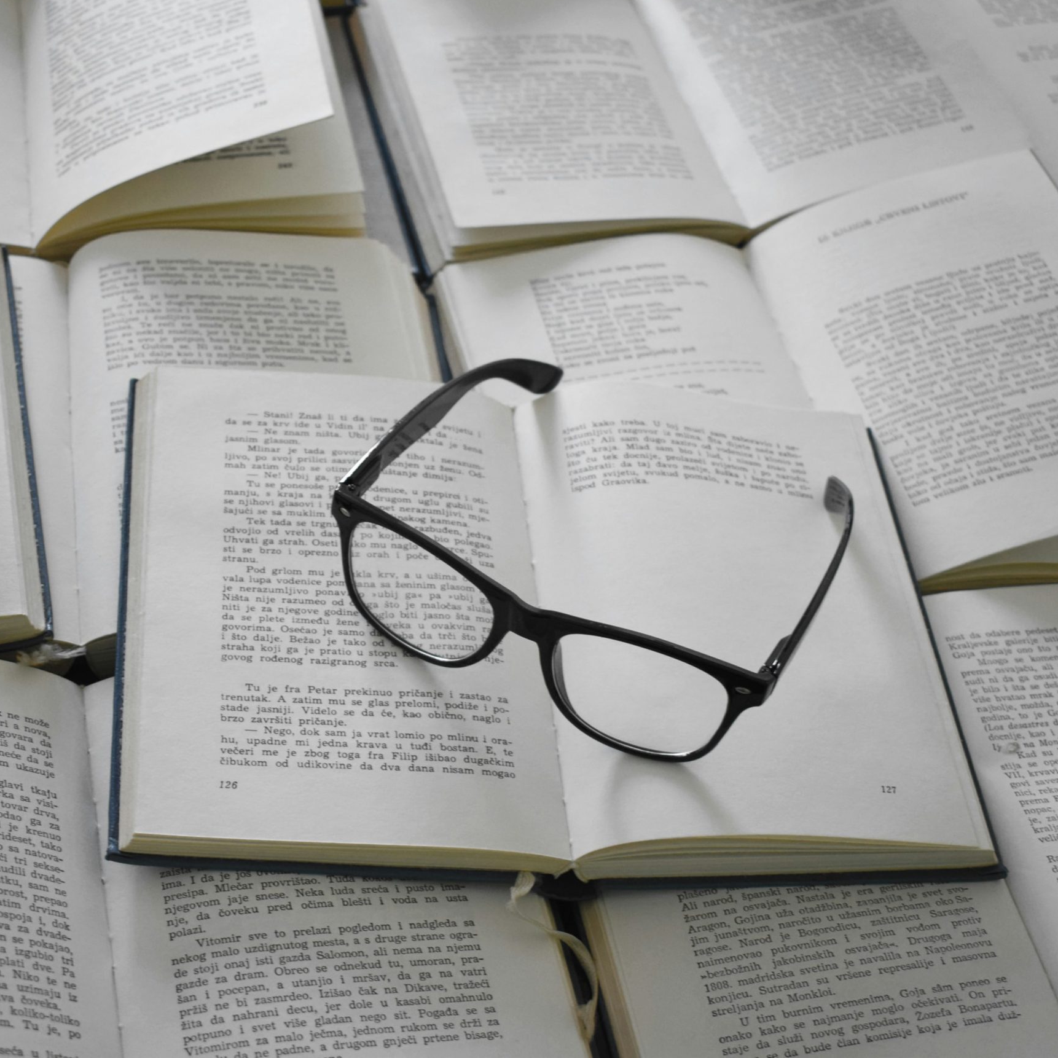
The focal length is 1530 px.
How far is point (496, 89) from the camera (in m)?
0.61
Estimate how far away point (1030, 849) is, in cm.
45.9
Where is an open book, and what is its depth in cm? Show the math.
Position in the image: (486, 733)
Opposite edges: (128, 601), (939, 682)
Size in the image = sqrt((939 - 128)^2 + (682 - 601)^2) = 815 px
Physical size: about 24.4 cm
Distance = focal length * physical size / size in the image = 1530 * 24.4 / 815 = 45.8 cm
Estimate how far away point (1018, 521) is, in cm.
50.5
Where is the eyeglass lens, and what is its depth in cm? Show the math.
Position in the image: (639, 693)
Opposite edges: (552, 659), (717, 725)
Size in the image = sqrt((717 - 552)^2 + (725 - 659)^2) = 178 px
Physical size: about 5.3 cm
Distance = focal length * physical size / size in the image = 1530 * 5.3 / 178 = 45.6 cm
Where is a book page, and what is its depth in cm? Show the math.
Position in the image: (299, 642)
Opposite edges: (214, 373), (417, 863)
Size in the image = sqrt((417 - 214)^2 + (863 - 373)^2) = 530 px
Physical size: about 15.6 cm
Distance = focal length * physical size / size in the image = 1530 * 15.6 / 530 = 45.0 cm
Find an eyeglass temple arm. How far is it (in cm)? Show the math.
Position in the image: (440, 409)
Opposite edges: (338, 483), (543, 362)
Size in the image = sqrt((543 - 338)^2 + (483 - 362)^2) = 238 px
Physical size: about 7.6 cm
Distance = focal length * physical size / size in the image = 1530 * 7.6 / 238 = 48.9 cm
